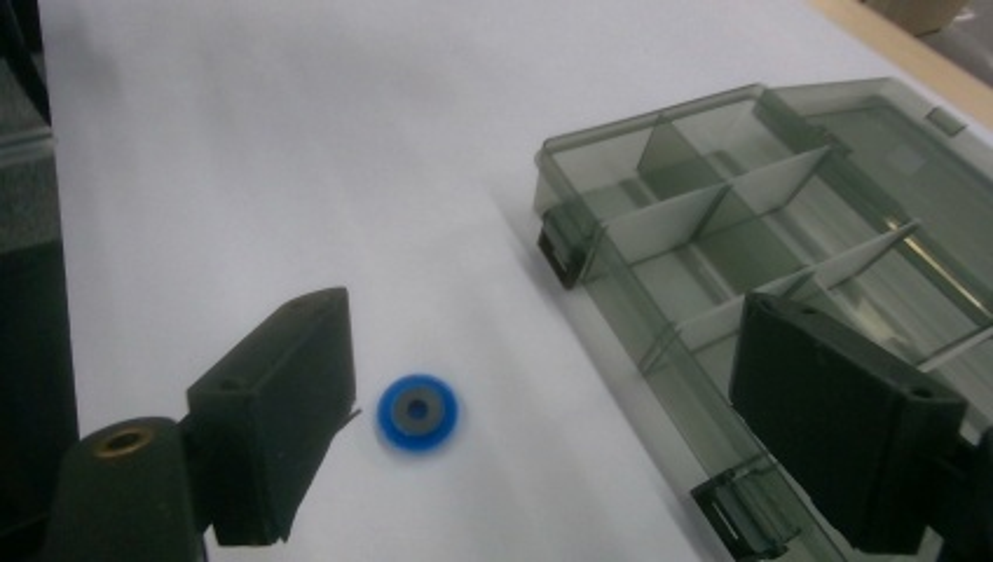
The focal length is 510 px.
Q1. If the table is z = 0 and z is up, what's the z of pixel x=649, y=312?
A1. Its height is 38 mm.

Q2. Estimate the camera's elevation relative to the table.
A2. The camera is at 187 mm.

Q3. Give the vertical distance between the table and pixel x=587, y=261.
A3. It's 25 mm up.

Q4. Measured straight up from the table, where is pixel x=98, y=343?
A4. Its height is 0 mm.

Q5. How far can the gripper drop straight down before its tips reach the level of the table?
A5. I'd estimate 91 mm.

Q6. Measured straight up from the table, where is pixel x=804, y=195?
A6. Its height is 15 mm.

